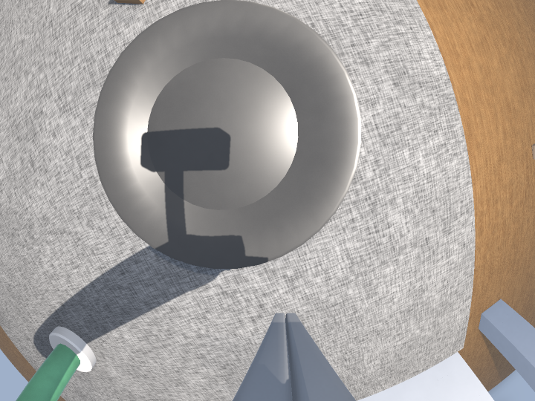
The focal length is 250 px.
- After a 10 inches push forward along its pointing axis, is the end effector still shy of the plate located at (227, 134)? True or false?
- False
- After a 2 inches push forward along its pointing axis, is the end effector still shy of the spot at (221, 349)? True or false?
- True
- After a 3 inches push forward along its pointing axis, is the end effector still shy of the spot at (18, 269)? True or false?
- True
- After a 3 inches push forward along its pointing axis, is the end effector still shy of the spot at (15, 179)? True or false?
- True
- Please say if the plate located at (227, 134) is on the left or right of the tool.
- Left
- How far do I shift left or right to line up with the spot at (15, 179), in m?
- Left 0.338 meters
